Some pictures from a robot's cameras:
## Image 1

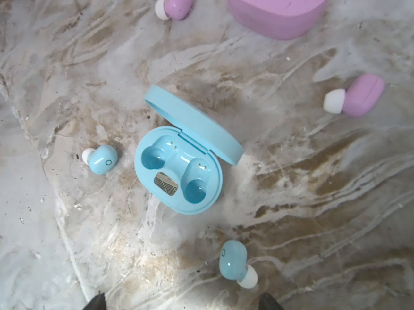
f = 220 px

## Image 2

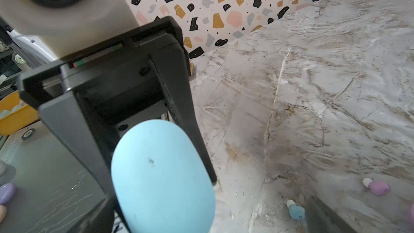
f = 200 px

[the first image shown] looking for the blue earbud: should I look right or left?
Left
